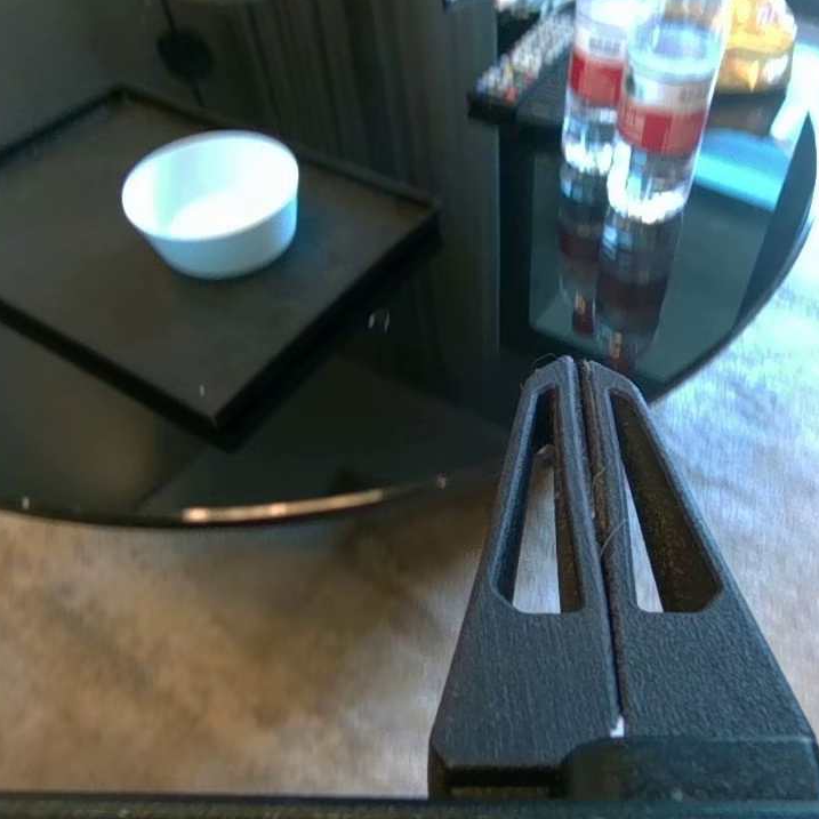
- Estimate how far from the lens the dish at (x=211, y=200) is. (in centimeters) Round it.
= 57
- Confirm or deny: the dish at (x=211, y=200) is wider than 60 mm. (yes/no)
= Yes.
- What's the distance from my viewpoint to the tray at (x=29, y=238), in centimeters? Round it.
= 54
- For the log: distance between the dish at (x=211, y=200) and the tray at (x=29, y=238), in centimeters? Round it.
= 13
